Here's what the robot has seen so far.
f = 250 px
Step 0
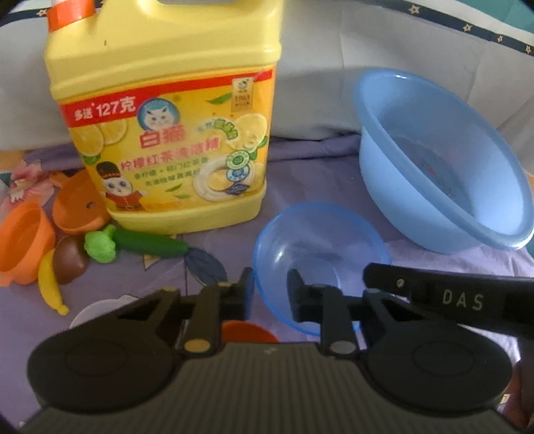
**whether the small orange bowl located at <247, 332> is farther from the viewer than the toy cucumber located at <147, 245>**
Nope

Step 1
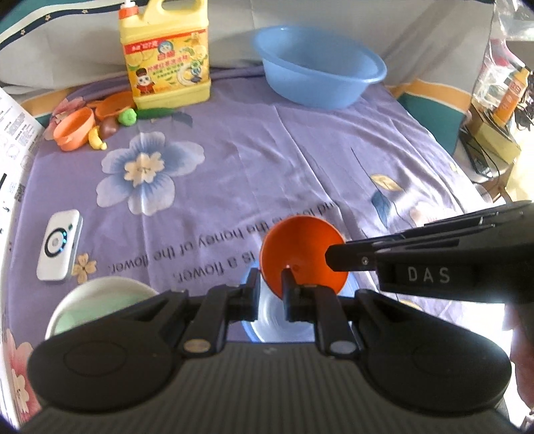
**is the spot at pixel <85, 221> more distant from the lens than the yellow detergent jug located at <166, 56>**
Nope

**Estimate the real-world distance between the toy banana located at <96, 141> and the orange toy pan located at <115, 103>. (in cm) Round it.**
About 12 centimetres

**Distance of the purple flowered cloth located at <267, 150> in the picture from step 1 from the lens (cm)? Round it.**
About 36 centimetres

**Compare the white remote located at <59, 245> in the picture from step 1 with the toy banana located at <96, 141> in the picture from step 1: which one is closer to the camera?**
The white remote

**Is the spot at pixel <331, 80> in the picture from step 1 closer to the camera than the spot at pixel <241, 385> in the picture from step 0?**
Nope

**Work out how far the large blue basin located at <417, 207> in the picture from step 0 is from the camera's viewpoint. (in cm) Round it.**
About 19 centimetres

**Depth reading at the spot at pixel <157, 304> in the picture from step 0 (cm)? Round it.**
About 8 centimetres

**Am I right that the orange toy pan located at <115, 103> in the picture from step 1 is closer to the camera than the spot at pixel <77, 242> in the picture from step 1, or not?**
Nope

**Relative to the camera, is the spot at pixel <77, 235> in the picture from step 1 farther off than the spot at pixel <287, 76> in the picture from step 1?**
Nope

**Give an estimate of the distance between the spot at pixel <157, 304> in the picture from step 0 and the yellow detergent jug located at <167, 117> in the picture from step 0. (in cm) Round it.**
About 10 centimetres

